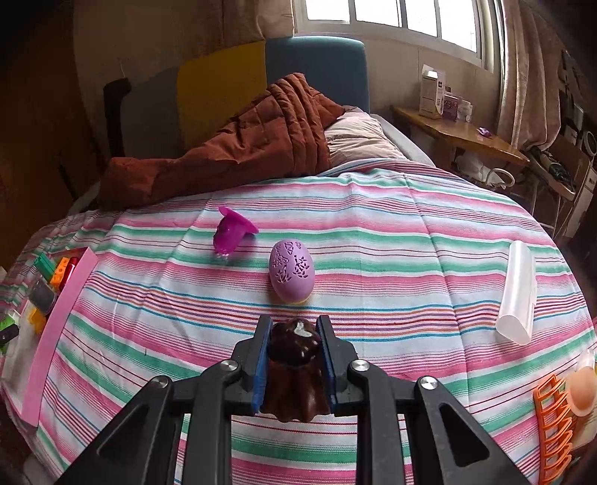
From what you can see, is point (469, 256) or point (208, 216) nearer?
point (469, 256)

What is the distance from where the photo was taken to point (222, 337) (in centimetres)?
19.1

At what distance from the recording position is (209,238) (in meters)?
0.286

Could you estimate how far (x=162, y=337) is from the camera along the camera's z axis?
19.1 centimetres

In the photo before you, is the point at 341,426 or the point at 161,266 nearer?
the point at 341,426

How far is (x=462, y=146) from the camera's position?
527 millimetres

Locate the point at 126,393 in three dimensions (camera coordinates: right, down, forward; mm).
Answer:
(-156, 124, 144)

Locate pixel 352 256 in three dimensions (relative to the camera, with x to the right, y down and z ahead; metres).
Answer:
(0.064, -0.004, 0.242)

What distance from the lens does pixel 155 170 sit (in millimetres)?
360

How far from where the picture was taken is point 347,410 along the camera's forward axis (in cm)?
6.5

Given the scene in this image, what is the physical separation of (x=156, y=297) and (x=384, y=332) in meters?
0.239

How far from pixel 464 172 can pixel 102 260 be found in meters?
1.091

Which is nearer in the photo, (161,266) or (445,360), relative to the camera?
(445,360)

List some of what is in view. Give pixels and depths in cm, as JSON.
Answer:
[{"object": "dark brown mould", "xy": [294, 373], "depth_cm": 10.0}, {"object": "striped sheet", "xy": [392, 238], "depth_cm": 26.0}, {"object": "purple egg", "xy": [292, 271], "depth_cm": 20.6}]

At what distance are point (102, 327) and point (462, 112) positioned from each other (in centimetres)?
143.4

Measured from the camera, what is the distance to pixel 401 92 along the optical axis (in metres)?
0.820

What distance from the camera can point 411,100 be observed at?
83.8 cm

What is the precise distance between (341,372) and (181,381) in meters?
0.061
